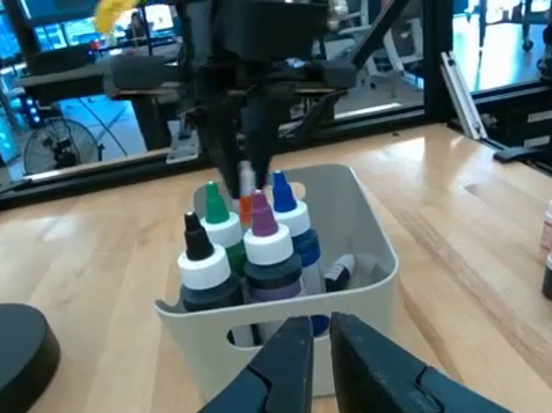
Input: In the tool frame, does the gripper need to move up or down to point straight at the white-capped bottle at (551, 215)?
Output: down
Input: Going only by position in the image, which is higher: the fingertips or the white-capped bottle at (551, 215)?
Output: the white-capped bottle at (551, 215)
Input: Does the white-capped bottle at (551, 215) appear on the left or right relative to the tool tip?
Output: right
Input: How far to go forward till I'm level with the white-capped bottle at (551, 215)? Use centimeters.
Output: 24.2
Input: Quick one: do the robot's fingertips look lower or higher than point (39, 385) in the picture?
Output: higher
